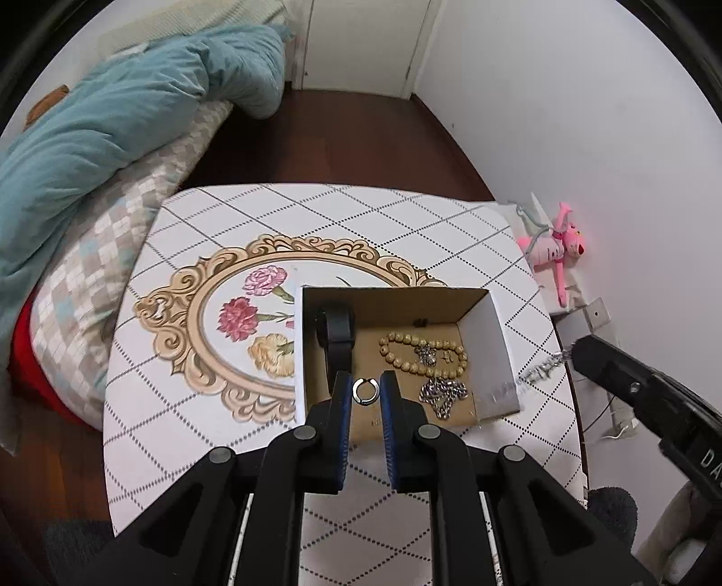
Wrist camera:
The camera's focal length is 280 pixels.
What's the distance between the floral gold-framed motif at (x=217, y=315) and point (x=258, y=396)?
0.096m
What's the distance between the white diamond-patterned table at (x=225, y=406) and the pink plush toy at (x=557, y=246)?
0.902m
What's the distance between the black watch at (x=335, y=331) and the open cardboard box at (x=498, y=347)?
0.148m
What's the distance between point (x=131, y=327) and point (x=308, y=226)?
0.251m
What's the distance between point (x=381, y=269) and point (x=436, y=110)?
1.790m
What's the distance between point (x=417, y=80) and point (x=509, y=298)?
2.185m
